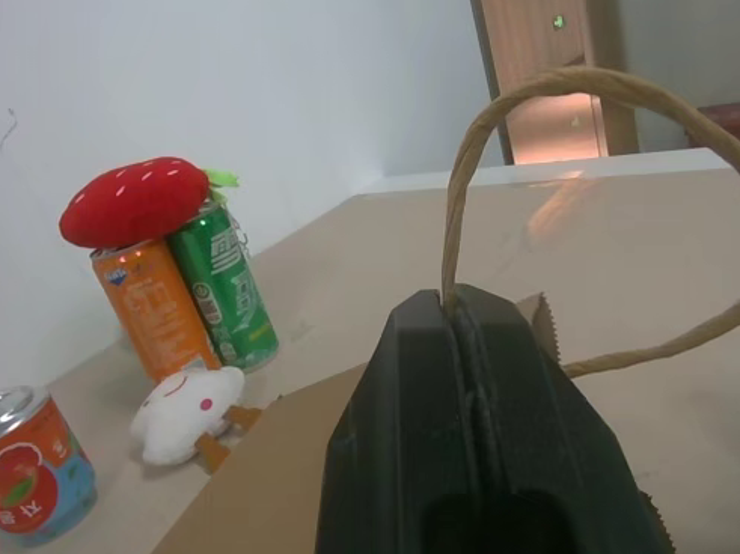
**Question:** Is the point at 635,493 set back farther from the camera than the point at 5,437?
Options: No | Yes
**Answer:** No

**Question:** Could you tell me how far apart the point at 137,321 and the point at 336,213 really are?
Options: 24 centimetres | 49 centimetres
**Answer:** 49 centimetres

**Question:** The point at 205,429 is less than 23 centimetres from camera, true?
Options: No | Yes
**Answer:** No

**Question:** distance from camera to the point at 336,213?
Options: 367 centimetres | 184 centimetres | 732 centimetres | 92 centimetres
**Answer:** 92 centimetres

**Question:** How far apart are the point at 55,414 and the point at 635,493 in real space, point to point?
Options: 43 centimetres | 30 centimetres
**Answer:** 43 centimetres

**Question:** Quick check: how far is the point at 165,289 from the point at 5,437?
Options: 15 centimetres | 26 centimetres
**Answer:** 15 centimetres

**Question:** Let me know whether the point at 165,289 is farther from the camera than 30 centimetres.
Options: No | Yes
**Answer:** Yes

